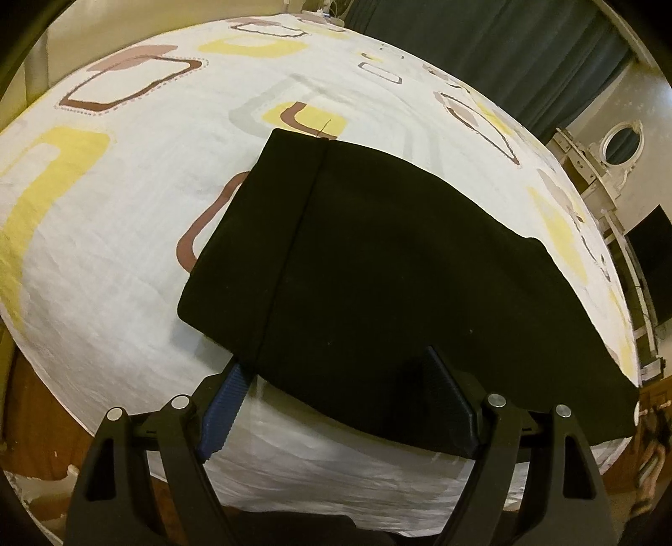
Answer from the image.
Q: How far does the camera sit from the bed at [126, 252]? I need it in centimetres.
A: Maybe 12 centimetres.
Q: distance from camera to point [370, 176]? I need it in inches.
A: Looks like 7 inches.
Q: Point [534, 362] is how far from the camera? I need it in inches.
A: Point [534, 362] sits about 6 inches away.
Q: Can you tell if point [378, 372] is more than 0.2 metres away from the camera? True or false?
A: False.
